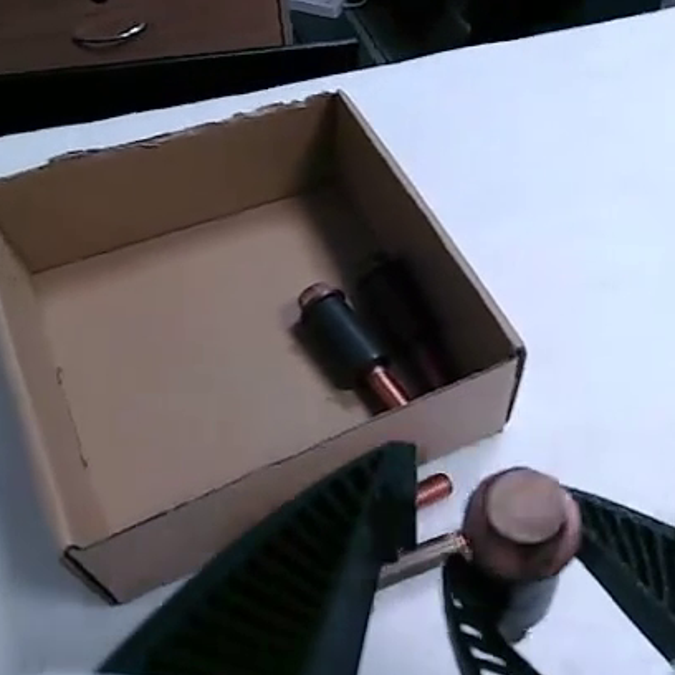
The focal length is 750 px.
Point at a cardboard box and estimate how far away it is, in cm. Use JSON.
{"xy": [146, 267], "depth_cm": 29.7}
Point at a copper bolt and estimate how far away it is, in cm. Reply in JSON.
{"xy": [437, 488], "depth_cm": 25.2}
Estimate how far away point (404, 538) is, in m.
0.121
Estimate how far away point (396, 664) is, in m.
0.233
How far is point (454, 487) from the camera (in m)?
0.263
